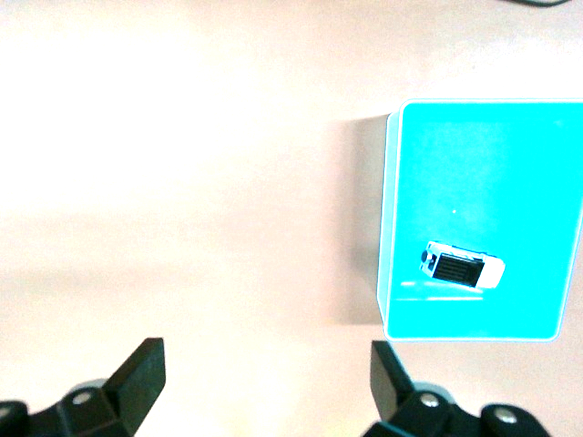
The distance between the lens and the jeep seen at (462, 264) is 0.515 meters.
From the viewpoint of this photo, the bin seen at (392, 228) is 0.457 meters away.
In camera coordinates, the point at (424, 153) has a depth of 0.535 meters.
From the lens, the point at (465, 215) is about 0.555 meters away.
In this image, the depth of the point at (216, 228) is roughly 0.562 meters.
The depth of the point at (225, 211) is 0.556 meters.
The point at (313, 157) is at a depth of 0.537 meters.
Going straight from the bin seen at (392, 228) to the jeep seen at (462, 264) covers 0.144 meters.
